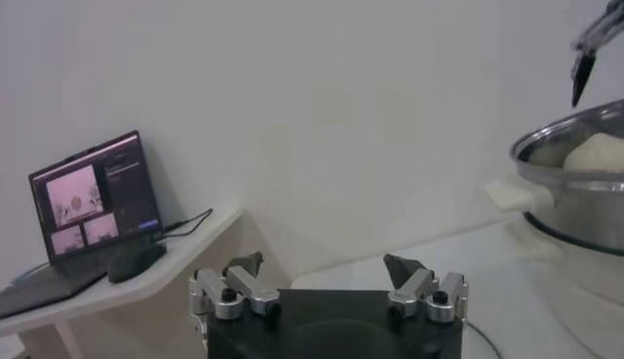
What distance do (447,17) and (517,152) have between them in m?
0.344

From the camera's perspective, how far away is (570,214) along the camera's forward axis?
0.292 meters

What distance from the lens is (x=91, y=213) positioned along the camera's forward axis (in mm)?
790

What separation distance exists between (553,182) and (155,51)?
773 mm

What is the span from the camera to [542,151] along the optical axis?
1.370ft

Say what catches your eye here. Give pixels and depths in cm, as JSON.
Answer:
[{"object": "open laptop", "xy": [95, 201], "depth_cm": 78.6}]

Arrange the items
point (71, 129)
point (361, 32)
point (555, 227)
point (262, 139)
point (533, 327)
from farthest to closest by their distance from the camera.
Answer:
point (71, 129)
point (262, 139)
point (361, 32)
point (533, 327)
point (555, 227)

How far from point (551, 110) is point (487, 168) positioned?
153 mm

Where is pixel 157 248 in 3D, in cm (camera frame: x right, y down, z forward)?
(-27.6, 11.9, 56.4)

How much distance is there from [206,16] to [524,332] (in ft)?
2.584

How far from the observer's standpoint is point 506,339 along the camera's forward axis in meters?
0.410

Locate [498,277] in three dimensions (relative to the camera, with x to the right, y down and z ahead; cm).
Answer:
(30.2, 15.7, 51.9)

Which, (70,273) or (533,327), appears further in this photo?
(70,273)

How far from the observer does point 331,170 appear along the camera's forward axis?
0.709 meters

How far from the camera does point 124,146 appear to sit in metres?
0.760

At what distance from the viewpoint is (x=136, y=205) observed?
758 mm

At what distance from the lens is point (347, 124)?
0.680 metres

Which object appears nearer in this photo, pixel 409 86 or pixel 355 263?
pixel 409 86
